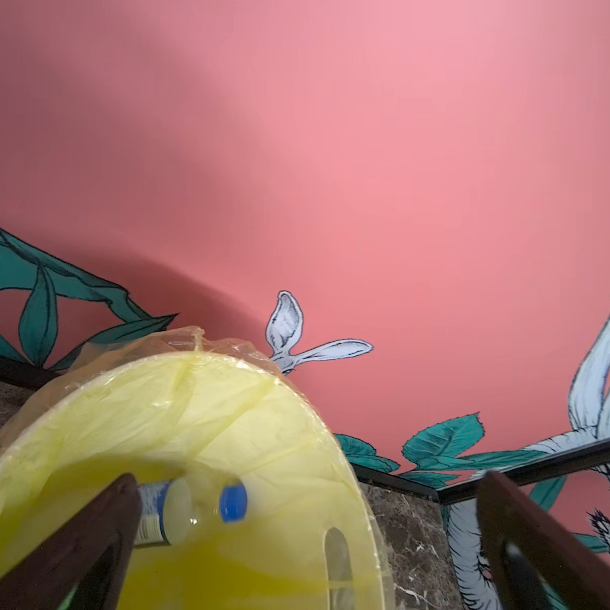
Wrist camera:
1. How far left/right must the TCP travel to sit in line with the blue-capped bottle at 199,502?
Around 11.2 centimetres left.
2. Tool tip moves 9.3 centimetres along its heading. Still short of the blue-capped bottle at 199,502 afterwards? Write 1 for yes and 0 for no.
1
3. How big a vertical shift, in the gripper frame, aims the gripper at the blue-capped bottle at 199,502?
A correction of 26.4 centimetres down.
